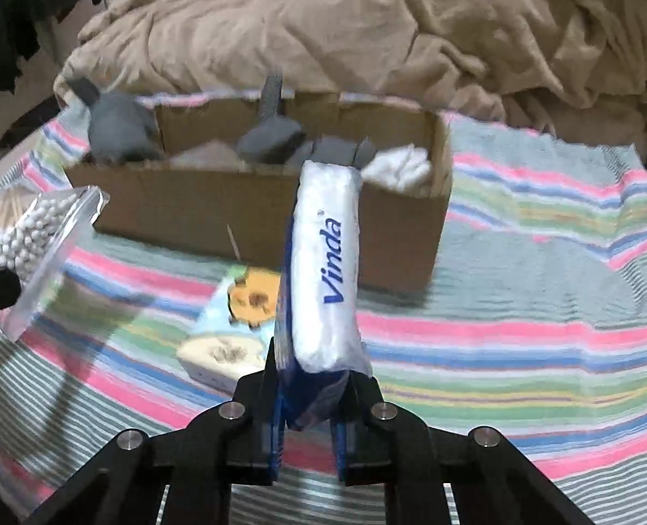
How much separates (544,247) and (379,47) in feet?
0.887

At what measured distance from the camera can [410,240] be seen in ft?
0.506

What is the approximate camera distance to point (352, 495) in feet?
0.408

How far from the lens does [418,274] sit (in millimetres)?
171

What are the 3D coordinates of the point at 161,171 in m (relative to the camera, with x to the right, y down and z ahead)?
(-0.086, -0.049, 0.159)

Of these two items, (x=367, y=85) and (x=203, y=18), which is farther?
(x=203, y=18)

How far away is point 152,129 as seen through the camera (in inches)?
8.82

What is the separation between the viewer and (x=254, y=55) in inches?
14.84

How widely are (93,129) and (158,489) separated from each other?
0.212m

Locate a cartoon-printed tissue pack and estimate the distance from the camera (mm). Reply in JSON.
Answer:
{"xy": [232, 332], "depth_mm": 149}

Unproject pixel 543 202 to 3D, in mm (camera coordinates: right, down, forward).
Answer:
(202, -53, 256)

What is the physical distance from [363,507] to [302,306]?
0.391ft

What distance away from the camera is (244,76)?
396 millimetres

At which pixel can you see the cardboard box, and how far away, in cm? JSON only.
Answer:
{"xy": [256, 206], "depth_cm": 16.2}

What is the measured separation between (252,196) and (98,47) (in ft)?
2.217

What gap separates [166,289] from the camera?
0.648ft

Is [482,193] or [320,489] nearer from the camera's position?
[320,489]

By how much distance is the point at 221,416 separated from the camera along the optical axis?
74 millimetres

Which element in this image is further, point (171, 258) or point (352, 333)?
point (171, 258)
